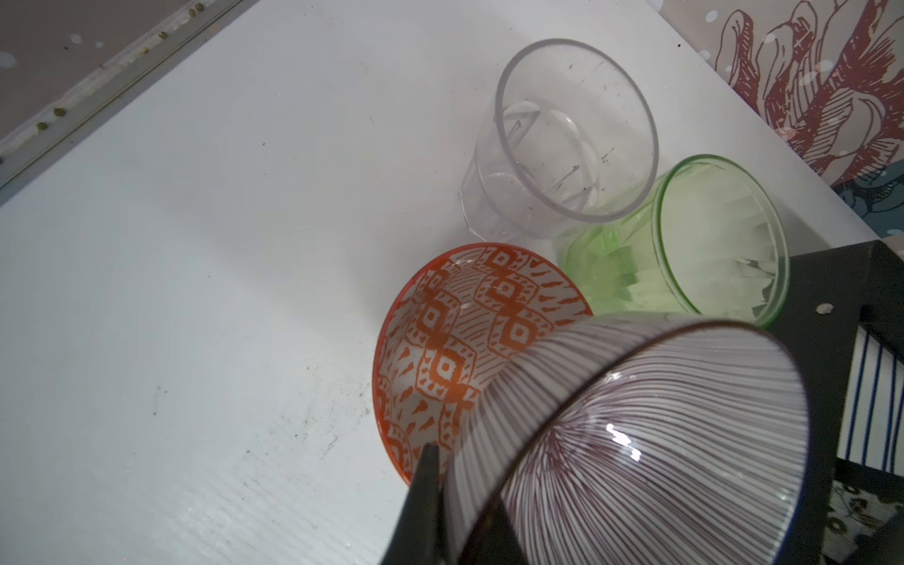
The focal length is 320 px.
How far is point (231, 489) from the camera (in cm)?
16.2
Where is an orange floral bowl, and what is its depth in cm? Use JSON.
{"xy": [488, 297], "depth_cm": 18.4}
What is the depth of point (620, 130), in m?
0.16
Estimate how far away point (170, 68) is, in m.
0.19
